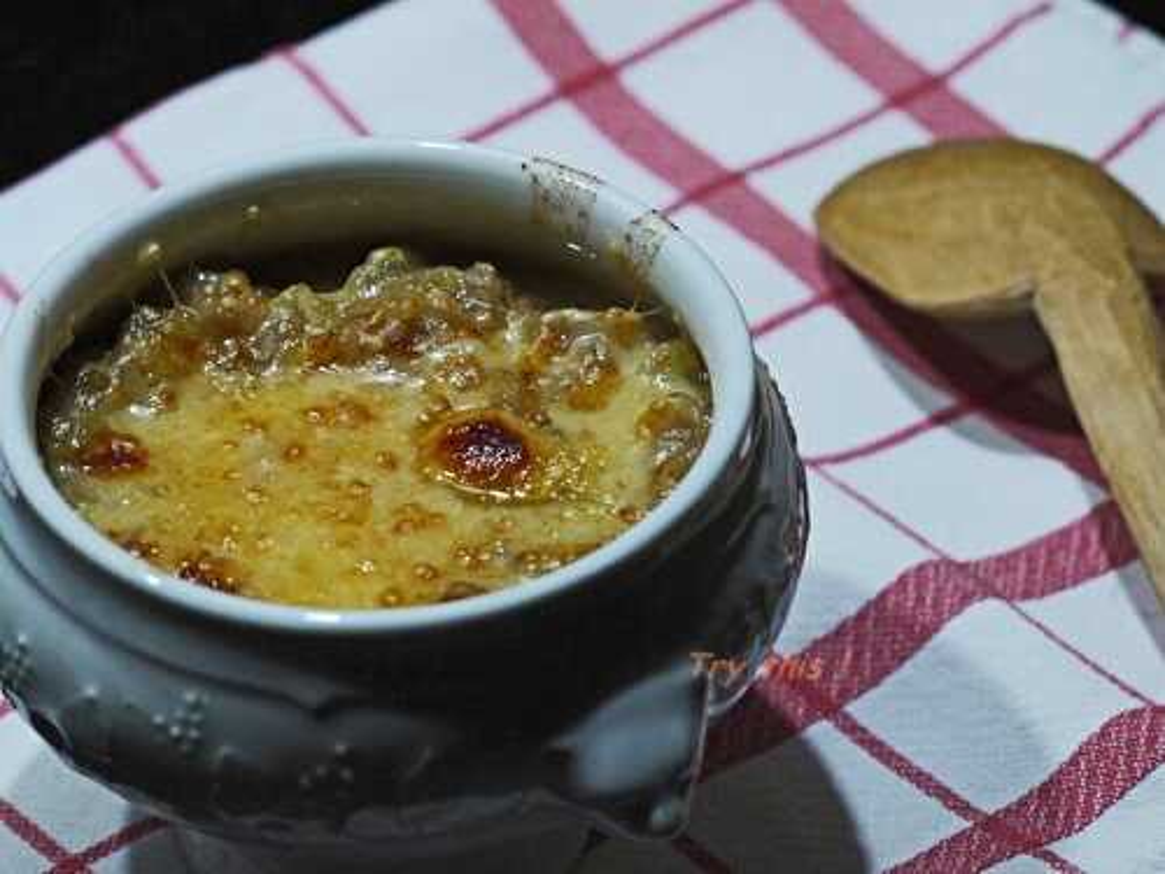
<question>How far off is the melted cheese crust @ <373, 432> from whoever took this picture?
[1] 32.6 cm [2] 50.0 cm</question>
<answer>[2]</answer>
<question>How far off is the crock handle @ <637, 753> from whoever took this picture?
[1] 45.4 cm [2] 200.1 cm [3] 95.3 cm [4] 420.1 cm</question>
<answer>[1]</answer>
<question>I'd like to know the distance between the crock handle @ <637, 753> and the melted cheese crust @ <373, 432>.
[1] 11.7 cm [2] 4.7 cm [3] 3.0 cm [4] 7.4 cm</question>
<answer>[4]</answer>
